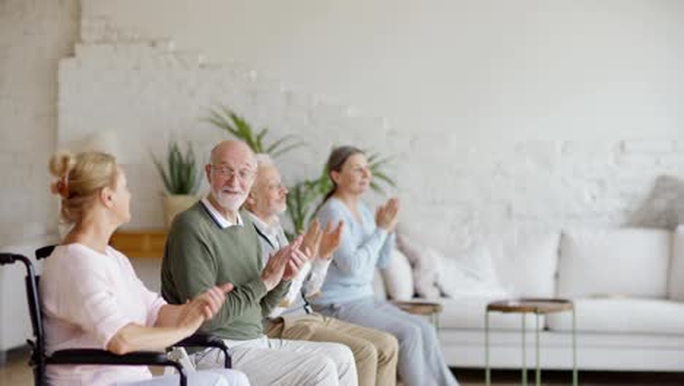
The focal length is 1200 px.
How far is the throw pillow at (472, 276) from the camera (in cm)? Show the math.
Opposite edges: (441, 290), (507, 290)
True span ≈ 37.0 cm
Span in pixels = 507 - 441 = 66 px
Distance from the camera = focal length * true span / span in pixels = 1200 * 37.0 / 66 = 672.7 cm
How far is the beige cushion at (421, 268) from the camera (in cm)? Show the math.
Opposite edges: (399, 232), (426, 298)
True span ≈ 39.2 cm
Span in pixels = sqrt((426 - 399)^2 + (298 - 232)^2) = 71 px
Distance from the camera = focal length * true span / span in pixels = 1200 * 39.2 / 71 = 662.5 cm
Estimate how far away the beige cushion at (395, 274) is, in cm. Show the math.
Opposite edges: (394, 249), (406, 300)
True span ≈ 28.0 cm
Span in pixels = sqrt((406 - 394)^2 + (300 - 249)^2) = 52 px
Distance from the camera = focal length * true span / span in pixels = 1200 * 28.0 / 52 = 646.2 cm
